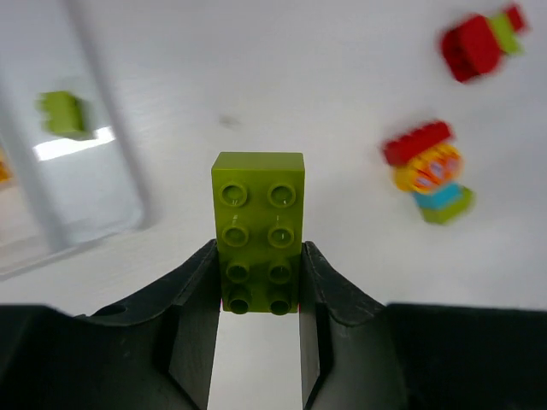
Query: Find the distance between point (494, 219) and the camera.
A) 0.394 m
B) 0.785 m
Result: A)
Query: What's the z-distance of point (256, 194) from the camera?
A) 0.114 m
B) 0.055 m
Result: A)
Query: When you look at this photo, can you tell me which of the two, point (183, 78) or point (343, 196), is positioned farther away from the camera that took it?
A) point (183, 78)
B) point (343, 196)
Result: B)
